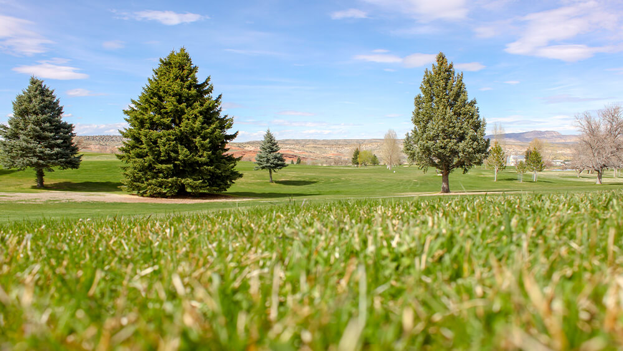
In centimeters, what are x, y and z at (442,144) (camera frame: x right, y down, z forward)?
(1126, -263, 3431)

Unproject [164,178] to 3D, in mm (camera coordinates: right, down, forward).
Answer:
(-11088, 235, 30047)

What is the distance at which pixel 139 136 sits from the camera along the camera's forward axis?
3062 cm

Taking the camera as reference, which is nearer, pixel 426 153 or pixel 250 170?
pixel 426 153

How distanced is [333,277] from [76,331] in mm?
885

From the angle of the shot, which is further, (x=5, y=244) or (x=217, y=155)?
(x=217, y=155)

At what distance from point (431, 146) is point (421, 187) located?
1658 centimetres

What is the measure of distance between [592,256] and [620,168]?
6257 cm

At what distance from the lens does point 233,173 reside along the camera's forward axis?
1256 inches

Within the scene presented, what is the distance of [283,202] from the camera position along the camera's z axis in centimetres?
611

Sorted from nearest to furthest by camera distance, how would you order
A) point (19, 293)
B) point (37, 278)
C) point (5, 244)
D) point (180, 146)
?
point (19, 293), point (37, 278), point (5, 244), point (180, 146)

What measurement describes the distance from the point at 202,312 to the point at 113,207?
2241cm

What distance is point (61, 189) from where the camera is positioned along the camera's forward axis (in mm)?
37438

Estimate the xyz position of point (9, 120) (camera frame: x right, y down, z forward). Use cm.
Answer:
(-2819, -512, 3712)

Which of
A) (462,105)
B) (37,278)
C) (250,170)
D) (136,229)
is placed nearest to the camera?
(37,278)

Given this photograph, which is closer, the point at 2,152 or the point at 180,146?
the point at 180,146

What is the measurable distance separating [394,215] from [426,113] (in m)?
34.5

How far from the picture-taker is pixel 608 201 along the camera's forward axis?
12.9 feet

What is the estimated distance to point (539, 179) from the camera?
6888 cm

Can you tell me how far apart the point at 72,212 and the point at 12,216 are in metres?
2.84

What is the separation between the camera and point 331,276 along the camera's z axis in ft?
5.41

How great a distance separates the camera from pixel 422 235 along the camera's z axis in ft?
7.18

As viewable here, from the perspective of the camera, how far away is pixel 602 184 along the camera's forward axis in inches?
1795
